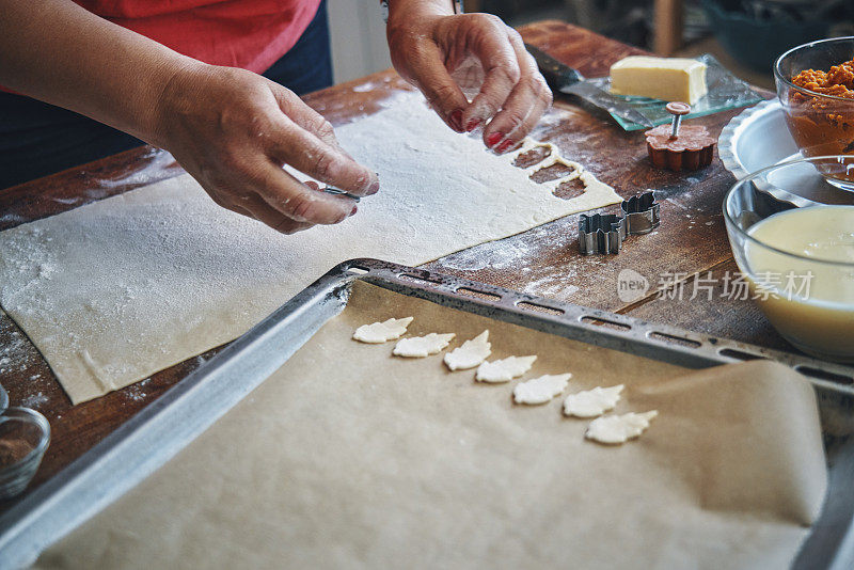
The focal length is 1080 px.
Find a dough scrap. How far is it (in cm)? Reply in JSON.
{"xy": [619, 427], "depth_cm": 70.3}
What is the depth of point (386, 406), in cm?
74.0
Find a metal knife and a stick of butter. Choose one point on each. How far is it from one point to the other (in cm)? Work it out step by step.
Metal knife: pixel (583, 88), depth ≈ 111.6 cm
Stick of butter: pixel (659, 78), depth ≈ 107.5 cm
Offset in the image plane ≈ 6.9 cm
Depth offset = 111.6 − 107.5 = 4.1 cm
Total distance = √(offset in the image plane² + depth offset²) = √(6.9² + 4.1²) = 8.0 cm
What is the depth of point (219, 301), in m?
0.874
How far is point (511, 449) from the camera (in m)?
0.705
